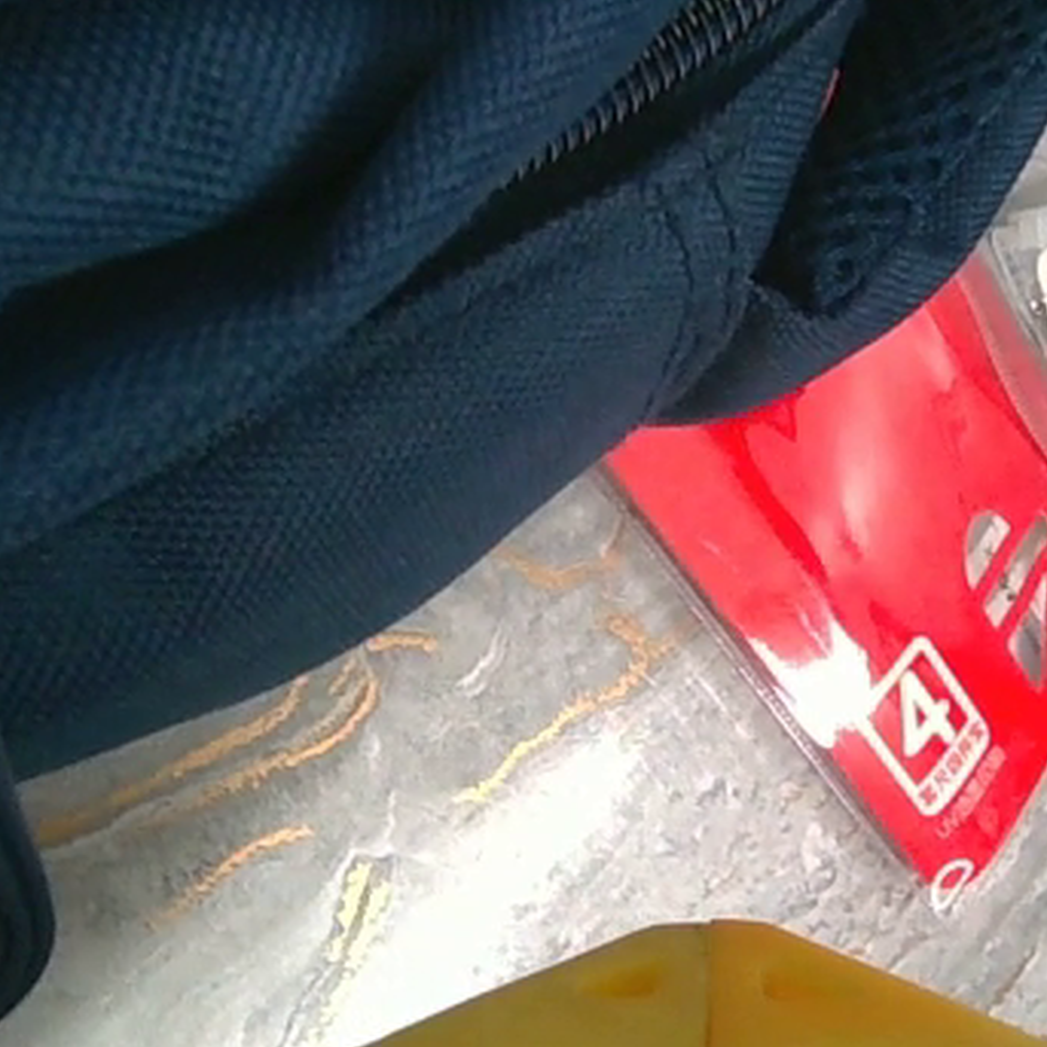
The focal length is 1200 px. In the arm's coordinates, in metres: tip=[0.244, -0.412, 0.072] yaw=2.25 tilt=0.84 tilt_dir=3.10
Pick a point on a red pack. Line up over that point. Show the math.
Red pack: at (905, 587)
Where the gripper would land: (422, 905)
Gap right in the image ~ 0.071 m
Gap up in the image ~ 0.040 m
Image right, in the arm's axes = (cos(yaw), sin(yaw)) = (cos(2.25), sin(2.25)) = (-0.628, 0.778)
Image up, in the arm's axes = (-sin(yaw), cos(yaw)) = (-0.778, -0.628)
Move = gap right * image right + gap up * image up = 0.071 * (-0.628, 0.778) + 0.040 * (-0.778, -0.628) = (-0.076, 0.030) m
New position = tip + move = (0.244, -0.412) + (-0.076, 0.030) = (0.168, -0.382) m
Length of the move = sqrt((-0.076)**2 + 0.030**2) = 0.082 m
Lined up to begin with (within 0.02 m)? 0.082 >= 0.02, so no
